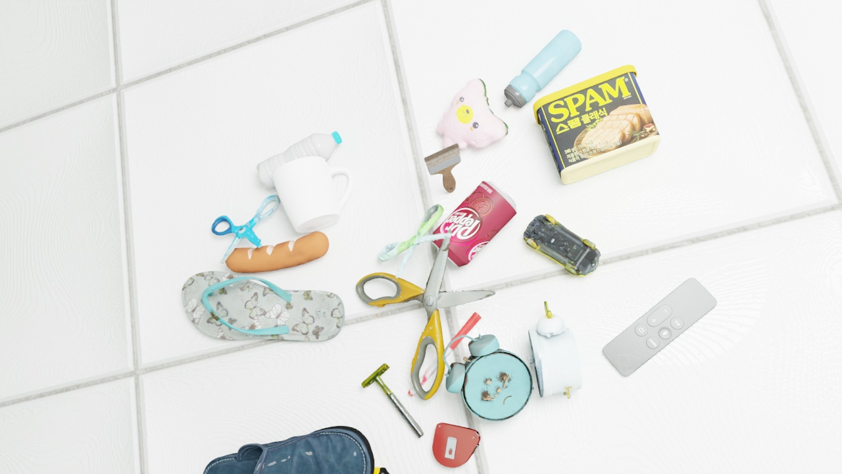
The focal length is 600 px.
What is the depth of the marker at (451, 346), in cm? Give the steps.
Edge pixels: (481, 317), (408, 394)
True size across the line of sight ≈ 14.2 cm
Apparent size = √((481 − 408)² + (394 − 317)²) = 106 px
Depth = focal length × true size ÷ apparent size = 600 × 14.2 ÷ 106 = 80.4 cm
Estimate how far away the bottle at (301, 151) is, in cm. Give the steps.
Edge pixels: (258, 178), (340, 136)
True size across the line of sight ≈ 13.9 cm
Apparent size = √((340 − 258)² + (178 − 136)²) = 92 px
Depth = focal length × true size ÷ apparent size = 600 × 13.9 ÷ 92 = 90.7 cm
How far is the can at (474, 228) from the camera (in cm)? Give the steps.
Edge pixels: (508, 196), (448, 257)
True size across the line of sight ≈ 11.4 cm
Apparent size = √((508 − 448)² + (257 − 196)²) = 86 px
Depth = focal length × true size ÷ apparent size = 600 × 11.4 ÷ 86 = 79.5 cm
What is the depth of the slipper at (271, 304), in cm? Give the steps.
Edge pixels: (182, 304), (344, 308)
True size across the line of sight ≈ 23.4 cm
Apparent size = √((344 − 182)² + (308 − 304)²) = 162 px
Depth = focal length × true size ÷ apparent size = 600 × 23.4 ÷ 162 = 86.7 cm
